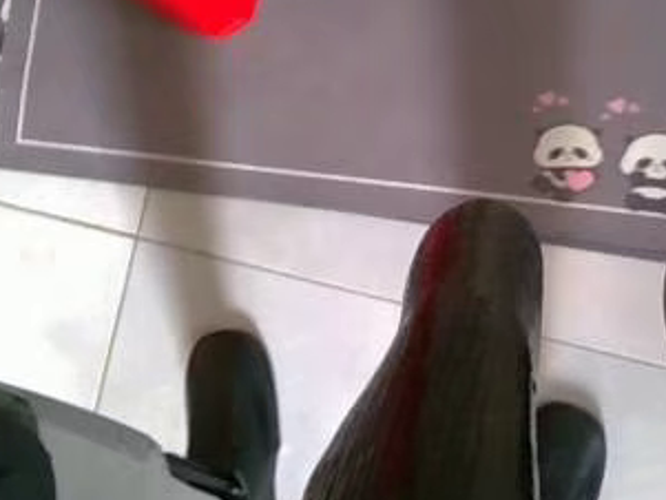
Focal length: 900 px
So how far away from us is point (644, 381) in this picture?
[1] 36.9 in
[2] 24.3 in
2
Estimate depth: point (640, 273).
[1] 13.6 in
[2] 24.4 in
2
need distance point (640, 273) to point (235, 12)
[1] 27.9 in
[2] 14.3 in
2
